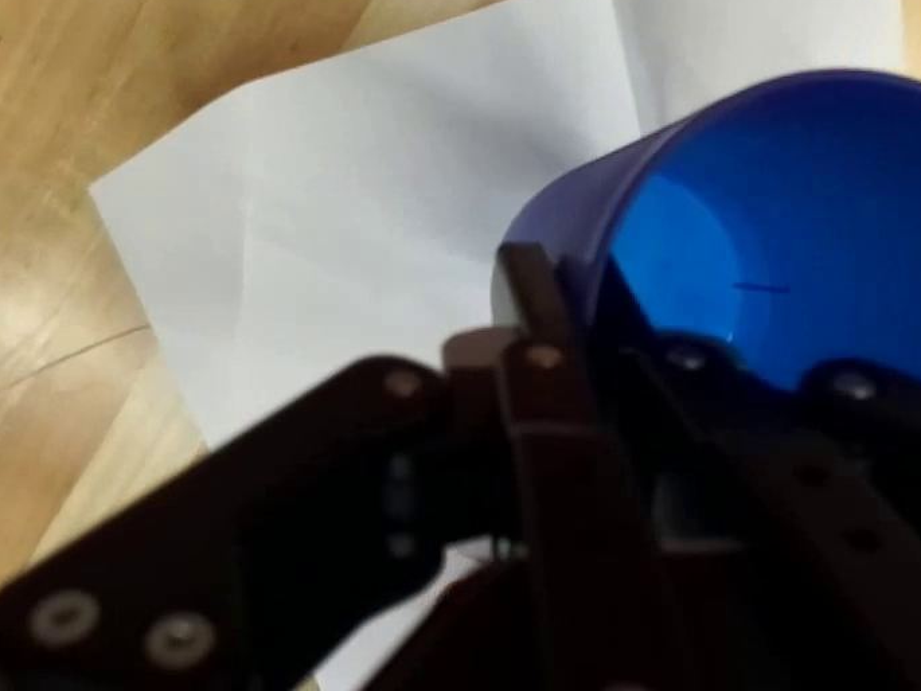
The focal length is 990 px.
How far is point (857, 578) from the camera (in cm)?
8.1
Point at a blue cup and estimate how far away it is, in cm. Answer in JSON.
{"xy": [832, 222], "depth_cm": 19.9}
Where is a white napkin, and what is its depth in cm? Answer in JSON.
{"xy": [307, 218], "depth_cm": 26.3}
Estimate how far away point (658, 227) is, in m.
0.232
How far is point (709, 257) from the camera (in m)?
0.231
